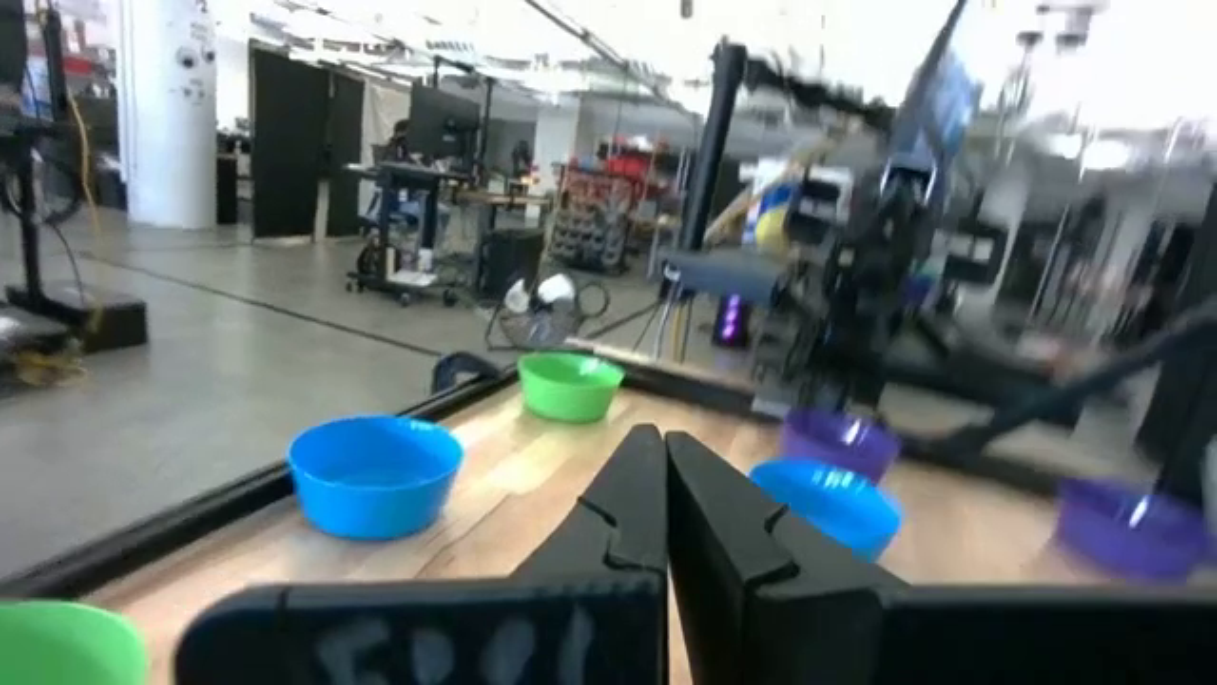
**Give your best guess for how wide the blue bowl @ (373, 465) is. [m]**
I'd estimate 0.09 meters.

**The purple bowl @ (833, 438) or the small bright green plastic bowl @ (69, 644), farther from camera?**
The purple bowl is further.

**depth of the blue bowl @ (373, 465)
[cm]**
Roughly 41 centimeters.

